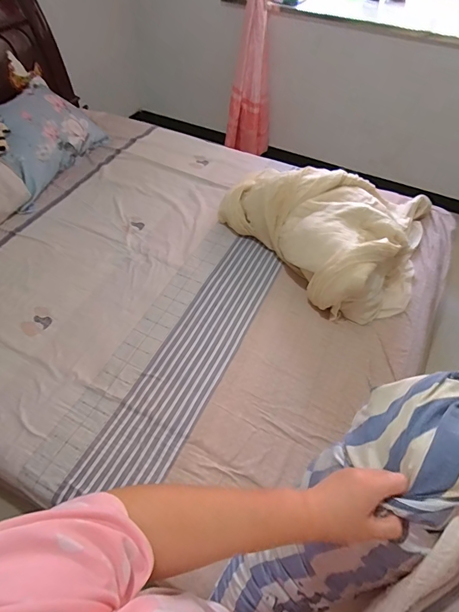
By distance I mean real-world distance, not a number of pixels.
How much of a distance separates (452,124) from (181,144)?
1.597 metres

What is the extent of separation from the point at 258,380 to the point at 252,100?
1723 mm

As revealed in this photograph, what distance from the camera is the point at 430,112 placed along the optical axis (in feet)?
7.102

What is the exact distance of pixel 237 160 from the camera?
73.25 inches

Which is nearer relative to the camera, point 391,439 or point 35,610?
point 35,610

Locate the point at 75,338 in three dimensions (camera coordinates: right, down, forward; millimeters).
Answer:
(-522, 110, 1236)

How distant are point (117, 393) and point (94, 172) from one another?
1.135 meters

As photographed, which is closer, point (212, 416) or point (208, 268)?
point (212, 416)

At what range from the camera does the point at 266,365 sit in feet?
3.934

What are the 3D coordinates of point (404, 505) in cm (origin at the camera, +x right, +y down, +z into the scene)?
(19.5, 22.2, 40.7)

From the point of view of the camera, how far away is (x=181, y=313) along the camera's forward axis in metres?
1.331

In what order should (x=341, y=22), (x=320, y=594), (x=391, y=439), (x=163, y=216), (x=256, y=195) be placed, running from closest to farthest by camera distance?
(x=391, y=439)
(x=320, y=594)
(x=256, y=195)
(x=163, y=216)
(x=341, y=22)

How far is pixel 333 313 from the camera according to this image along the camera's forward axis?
4.291 feet

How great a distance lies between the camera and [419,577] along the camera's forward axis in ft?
1.373

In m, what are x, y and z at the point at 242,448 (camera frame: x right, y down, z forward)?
(0.038, 0.401, 1.029)

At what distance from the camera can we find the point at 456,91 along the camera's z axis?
2026 mm

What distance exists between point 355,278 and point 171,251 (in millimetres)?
738

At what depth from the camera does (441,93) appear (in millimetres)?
2070

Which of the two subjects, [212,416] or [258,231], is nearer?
[212,416]

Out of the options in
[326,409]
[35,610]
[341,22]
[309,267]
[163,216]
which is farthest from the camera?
[341,22]

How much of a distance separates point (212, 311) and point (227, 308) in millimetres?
54

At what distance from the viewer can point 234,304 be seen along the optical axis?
1.368 meters

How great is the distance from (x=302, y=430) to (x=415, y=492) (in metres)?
0.674
